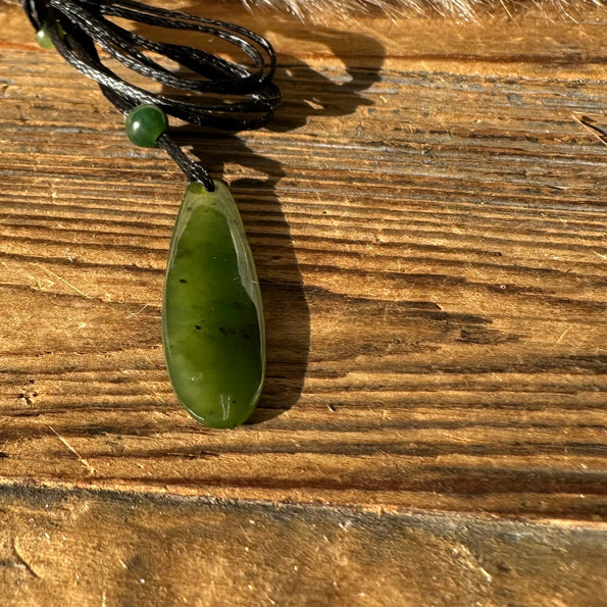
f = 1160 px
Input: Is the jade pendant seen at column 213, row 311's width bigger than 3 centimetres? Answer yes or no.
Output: no
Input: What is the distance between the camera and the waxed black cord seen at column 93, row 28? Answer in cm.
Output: 20.2 centimetres
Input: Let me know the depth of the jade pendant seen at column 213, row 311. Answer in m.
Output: 0.180 metres
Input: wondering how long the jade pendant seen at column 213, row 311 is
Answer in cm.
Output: 3.8 centimetres
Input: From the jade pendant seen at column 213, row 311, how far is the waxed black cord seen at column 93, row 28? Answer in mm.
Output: 56 millimetres
